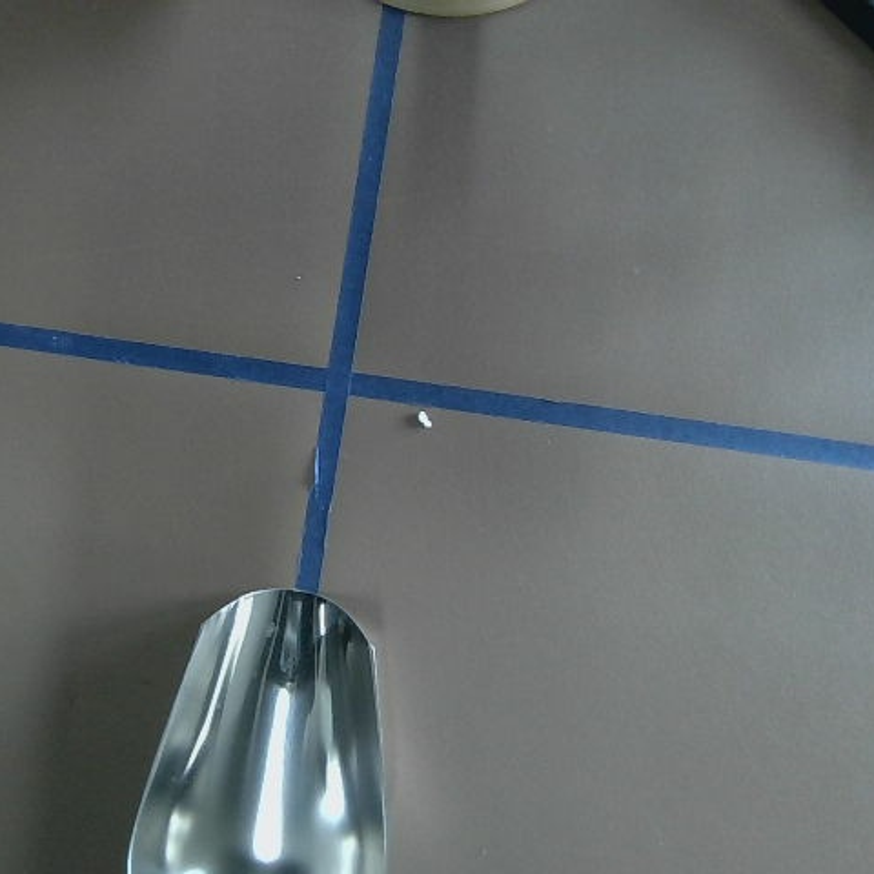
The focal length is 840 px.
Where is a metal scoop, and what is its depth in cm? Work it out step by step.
Position in the image: (268, 772)
Edge pixels: (164, 731), (377, 731)
Span in the image = 377 - 164 = 213 px
Physical span ≈ 8.5 cm
Depth = focal length × physical span / span in the image = 840 × 8.5 / 213 = 33.5 cm
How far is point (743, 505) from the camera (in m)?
0.345
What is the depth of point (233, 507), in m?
0.357
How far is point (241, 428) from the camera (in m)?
0.356
